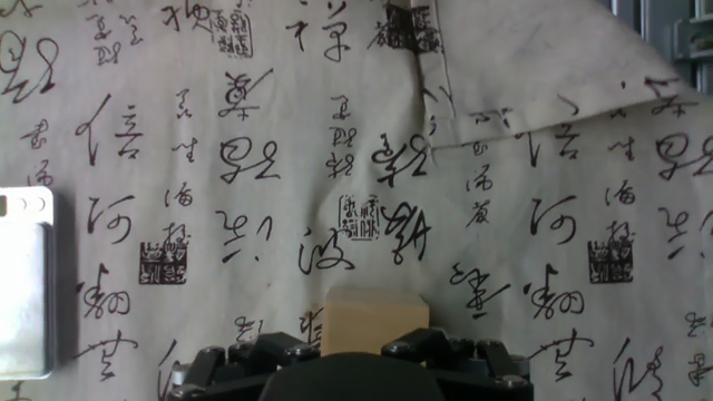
<question>How far does the block at (374,310) lie from the point of view of this shot, in cm?</question>
<answer>28.3 centimeters</answer>
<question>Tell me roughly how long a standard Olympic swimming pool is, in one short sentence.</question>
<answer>A standard Olympic swimming pool is 50 metres long.</answer>
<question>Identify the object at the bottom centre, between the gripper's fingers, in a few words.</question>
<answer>A tan block</answer>
<question>camera to the surface at (656,321) distance pls
In cm, please.</question>
<answer>33.7 centimeters</answer>
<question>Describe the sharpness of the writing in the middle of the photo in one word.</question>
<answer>Soft</answer>
<question>Tell me how far into the scene the surface at (663,58) sits, measured from the camera. In cm, please.</question>
<answer>31.9 centimeters</answer>
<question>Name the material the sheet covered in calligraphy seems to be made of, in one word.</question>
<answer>Fabric</answer>
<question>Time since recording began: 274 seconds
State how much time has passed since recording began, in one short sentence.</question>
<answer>274 seconds have passed since recording began.</answer>
